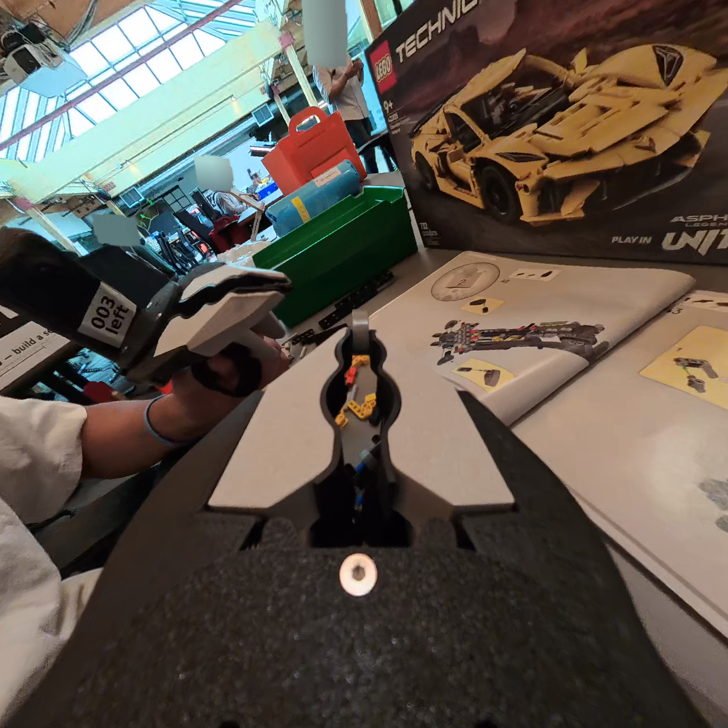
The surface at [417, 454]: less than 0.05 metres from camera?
no

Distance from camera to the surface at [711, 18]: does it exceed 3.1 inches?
yes

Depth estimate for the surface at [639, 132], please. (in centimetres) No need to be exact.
Around 23 centimetres.

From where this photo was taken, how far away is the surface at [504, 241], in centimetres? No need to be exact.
Looks like 38 centimetres.

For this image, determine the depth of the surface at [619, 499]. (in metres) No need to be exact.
0.16 metres.

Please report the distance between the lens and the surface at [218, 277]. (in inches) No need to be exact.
It's 7 inches away.

